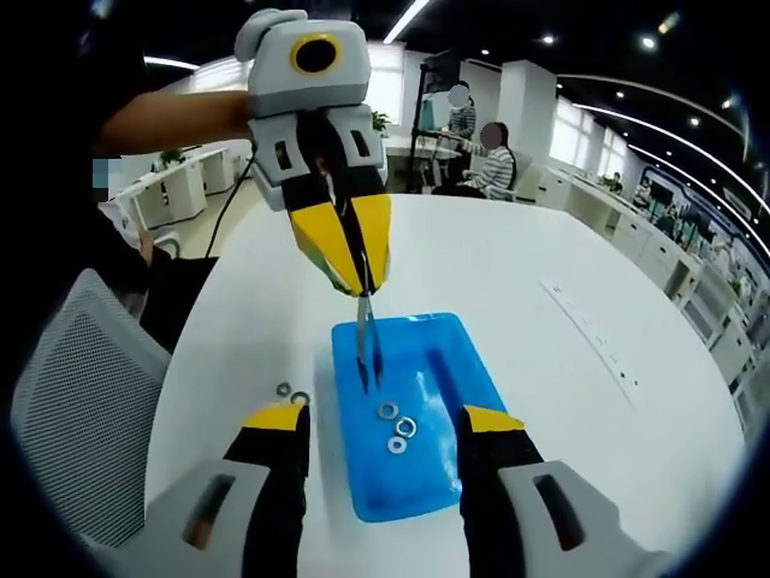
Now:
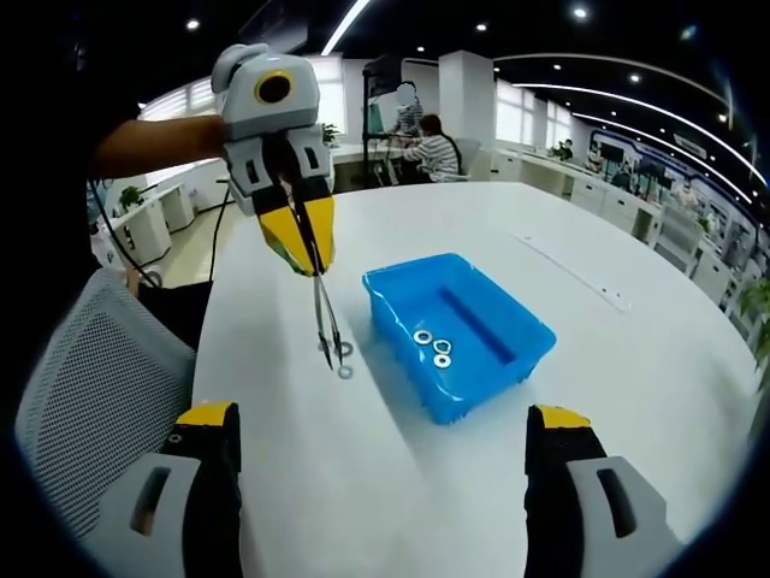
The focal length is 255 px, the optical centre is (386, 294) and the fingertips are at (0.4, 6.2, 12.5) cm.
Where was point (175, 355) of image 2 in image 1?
[147, 362]
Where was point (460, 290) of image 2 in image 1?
[450, 357]
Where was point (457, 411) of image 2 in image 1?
[393, 512]
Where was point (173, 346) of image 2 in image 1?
[148, 351]
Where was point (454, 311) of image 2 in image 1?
[436, 382]
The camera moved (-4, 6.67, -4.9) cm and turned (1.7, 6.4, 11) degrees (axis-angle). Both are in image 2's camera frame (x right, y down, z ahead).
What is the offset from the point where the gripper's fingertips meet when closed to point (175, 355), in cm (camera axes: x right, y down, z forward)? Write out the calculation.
Match in image 1: (147, 362)
Lens distortion: too large to triangulate
Depth: about 20.8 cm
Right of the camera: about -24.1 cm
Down from the camera: about 7.0 cm
From the fingertips = (right, down, depth) - fingertips = (-24.1, 7.0, 20.8) - (0.4, 6.2, 12.5) = (-24.5, 0.8, 8.3) cm
Between the fingers? no
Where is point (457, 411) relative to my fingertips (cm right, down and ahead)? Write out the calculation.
Match in image 1: (393, 512)
Lens distortion: too large to triangulate
Depth: about 16.0 cm
Right of the camera: about 5.0 cm
Down from the camera: about 8.2 cm
From the fingertips = (right, down, depth) - fingertips = (5.0, 8.2, 16.0) - (0.4, 6.2, 12.5) = (4.6, 2.0, 3.5) cm
Between the fingers? no
